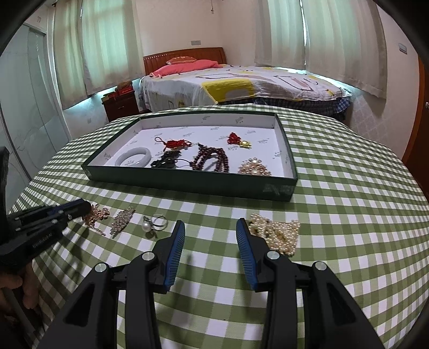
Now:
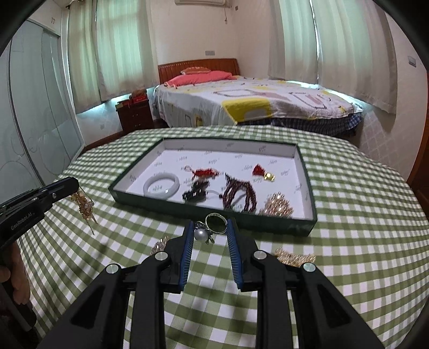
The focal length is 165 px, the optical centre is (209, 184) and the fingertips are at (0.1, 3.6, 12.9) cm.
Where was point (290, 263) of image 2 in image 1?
[269, 231]
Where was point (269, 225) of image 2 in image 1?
[242, 188]
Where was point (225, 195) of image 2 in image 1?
[195, 162]
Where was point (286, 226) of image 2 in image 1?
[261, 187]
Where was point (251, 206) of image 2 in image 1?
[223, 170]
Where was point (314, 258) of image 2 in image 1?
[298, 226]
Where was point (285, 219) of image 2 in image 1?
[258, 178]
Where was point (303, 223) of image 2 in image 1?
[280, 183]
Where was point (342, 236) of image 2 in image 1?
[331, 203]
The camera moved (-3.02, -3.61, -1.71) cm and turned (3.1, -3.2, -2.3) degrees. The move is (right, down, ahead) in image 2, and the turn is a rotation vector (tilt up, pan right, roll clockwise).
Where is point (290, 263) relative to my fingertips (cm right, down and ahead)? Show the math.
Match in image 1: (269, 231)
Lens distortion: too large to triangulate
Depth by eye ≈ 15.2 cm
Right of the camera ≈ 9.1 cm
Down from the camera ≈ 8.8 cm
From the fingertips = (right, down, depth) − fingertips = (9.1, 8.8, 15.2) − (0.1, 3.6, 12.9) = (9.0, 5.2, 2.3) cm
Between the fingers? no
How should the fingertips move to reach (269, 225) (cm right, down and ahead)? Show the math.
Match in image 1: (242, 188)
Lens distortion: too large to triangulate
Depth by eye ≈ 18.8 cm
Right of the camera ≈ 7.4 cm
Down from the camera ≈ 5.0 cm
From the fingertips = (right, down, depth) − fingertips = (7.4, 5.0, 18.8) − (0.1, 3.6, 12.9) = (7.3, 1.4, 5.9) cm
Between the fingers? no
